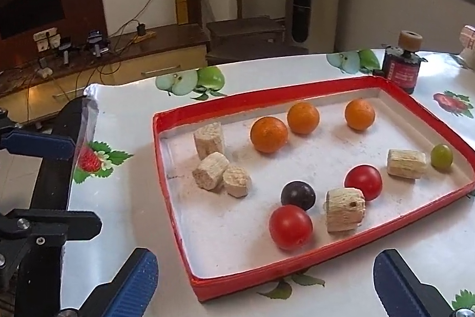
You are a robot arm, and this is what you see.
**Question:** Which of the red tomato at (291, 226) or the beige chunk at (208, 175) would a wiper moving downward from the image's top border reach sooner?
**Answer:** The beige chunk

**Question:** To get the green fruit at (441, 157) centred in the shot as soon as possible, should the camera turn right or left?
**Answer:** Right

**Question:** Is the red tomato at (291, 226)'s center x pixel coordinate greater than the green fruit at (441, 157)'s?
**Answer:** No

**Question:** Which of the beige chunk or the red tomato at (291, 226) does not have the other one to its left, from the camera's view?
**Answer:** The beige chunk

